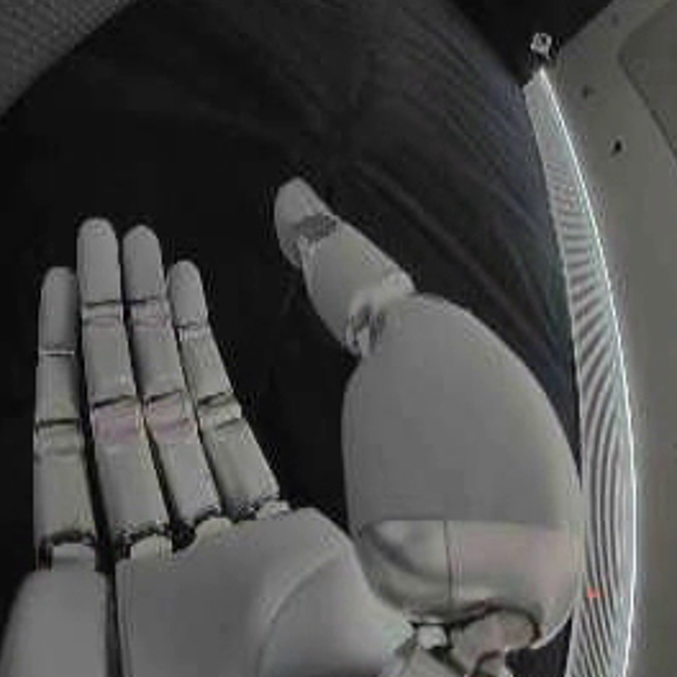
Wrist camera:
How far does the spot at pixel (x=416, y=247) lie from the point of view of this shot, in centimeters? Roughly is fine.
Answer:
Estimated at 109 centimeters.
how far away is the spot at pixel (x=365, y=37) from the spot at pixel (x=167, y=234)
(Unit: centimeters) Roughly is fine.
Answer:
Best guess: 119 centimeters.
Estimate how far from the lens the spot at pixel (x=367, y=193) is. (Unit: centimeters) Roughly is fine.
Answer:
Approximately 100 centimeters.
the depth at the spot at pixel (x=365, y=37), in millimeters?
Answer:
1243 millimeters, roughly.
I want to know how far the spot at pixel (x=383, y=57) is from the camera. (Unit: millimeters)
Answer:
The camera is 1287 millimeters from the spot at pixel (x=383, y=57).
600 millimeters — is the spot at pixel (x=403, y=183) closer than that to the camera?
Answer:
No.
